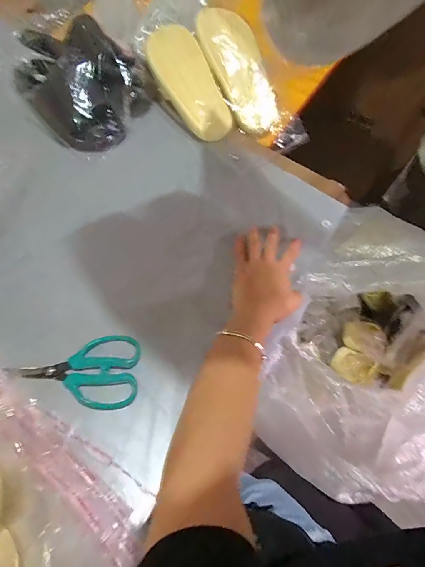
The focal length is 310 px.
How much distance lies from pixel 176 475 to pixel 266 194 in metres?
0.436

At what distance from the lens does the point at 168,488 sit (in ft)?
0.701

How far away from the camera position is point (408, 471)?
538 mm

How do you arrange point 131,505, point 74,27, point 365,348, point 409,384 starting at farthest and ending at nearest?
point 365,348 → point 409,384 → point 74,27 → point 131,505

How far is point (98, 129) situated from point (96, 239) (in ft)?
0.670

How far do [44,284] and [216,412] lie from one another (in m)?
0.339

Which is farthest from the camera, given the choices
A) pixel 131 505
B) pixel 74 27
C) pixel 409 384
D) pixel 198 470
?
pixel 409 384

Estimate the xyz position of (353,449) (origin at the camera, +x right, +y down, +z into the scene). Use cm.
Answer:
(31.1, 36.7, 69.5)

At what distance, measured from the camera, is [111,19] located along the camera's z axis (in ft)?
2.091

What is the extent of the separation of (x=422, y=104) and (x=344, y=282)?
29.21 inches

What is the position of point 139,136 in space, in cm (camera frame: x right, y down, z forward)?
(-13.6, -27.5, 59.0)

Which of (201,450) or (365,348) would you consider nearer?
(201,450)

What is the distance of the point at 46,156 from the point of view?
0.560m

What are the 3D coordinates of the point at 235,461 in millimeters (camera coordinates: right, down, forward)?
(17, 135, 238)

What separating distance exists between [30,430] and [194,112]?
536mm

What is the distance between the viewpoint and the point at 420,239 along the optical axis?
2.588ft

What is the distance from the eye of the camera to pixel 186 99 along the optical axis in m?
0.562

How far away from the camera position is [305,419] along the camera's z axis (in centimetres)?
70.3

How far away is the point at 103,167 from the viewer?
0.582 metres

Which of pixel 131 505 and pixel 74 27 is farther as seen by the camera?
pixel 74 27

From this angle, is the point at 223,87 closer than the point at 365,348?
Yes

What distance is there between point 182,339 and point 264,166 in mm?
337

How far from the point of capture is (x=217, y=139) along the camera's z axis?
552 mm
